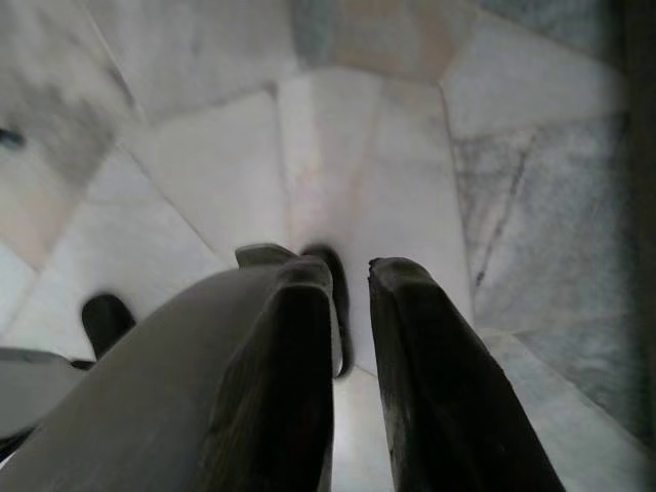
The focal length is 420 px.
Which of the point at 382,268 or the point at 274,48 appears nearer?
the point at 382,268

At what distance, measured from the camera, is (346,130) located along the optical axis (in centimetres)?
60.5

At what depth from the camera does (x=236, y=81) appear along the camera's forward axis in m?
0.603

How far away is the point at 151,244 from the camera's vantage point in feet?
2.055

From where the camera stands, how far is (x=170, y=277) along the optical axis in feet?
2.069

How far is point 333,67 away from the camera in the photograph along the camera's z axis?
0.598 metres

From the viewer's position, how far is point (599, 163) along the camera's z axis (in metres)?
0.608

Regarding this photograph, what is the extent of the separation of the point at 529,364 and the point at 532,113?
38.1 centimetres

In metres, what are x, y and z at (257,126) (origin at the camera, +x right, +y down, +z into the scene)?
(-0.101, -0.170, 0.608)

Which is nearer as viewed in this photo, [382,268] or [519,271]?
[382,268]

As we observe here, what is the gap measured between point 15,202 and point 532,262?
0.790 m

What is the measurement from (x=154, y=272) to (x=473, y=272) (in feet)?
1.592

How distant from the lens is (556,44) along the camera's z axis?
0.590 meters

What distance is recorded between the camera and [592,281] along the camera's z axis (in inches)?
24.53

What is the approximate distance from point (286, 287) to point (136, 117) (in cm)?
63.4

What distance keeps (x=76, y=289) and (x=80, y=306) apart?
0.092 feet

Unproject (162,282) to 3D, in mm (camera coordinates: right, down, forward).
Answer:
(-251, 62, 632)

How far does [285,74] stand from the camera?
23.64 inches

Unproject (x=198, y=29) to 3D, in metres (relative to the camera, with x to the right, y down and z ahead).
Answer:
(-0.186, -0.309, 0.596)

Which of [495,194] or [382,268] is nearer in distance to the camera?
[382,268]

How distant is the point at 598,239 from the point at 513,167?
17.0cm
